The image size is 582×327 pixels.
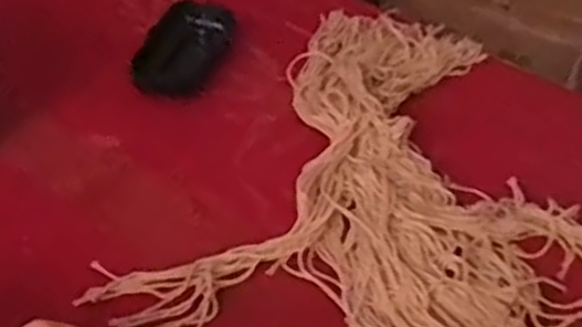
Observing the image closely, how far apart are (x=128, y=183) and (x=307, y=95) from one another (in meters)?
0.146

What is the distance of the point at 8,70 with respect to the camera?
2.008ft

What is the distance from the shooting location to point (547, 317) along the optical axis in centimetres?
45.9

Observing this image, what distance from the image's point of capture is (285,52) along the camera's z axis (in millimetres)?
652

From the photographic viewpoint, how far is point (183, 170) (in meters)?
0.549

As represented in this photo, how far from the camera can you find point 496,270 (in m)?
0.478

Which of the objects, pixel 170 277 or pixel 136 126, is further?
pixel 136 126

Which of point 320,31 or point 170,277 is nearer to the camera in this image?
point 170,277

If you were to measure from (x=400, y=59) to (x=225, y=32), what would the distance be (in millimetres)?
146

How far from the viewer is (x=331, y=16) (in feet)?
2.281

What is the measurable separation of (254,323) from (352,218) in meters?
0.096

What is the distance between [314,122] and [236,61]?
11.7 cm

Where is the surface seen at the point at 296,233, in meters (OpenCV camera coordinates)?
(0.003, 0.043, 0.486)

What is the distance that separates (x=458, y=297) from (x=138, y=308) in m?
0.180

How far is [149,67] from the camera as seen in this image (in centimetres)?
61.6

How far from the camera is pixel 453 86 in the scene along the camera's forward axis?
66.3 centimetres

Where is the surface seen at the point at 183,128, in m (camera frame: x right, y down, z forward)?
(-0.078, -0.025, 0.582)

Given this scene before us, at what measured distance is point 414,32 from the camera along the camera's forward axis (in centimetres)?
65.7

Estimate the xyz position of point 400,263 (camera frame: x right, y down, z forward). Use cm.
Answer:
(6.3, 5.8, 46.4)

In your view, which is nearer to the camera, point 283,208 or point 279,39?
point 283,208

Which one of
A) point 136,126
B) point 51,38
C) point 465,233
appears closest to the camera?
point 465,233

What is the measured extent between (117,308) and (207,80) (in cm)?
23.5

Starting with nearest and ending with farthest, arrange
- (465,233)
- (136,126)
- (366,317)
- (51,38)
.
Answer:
(366,317), (465,233), (136,126), (51,38)
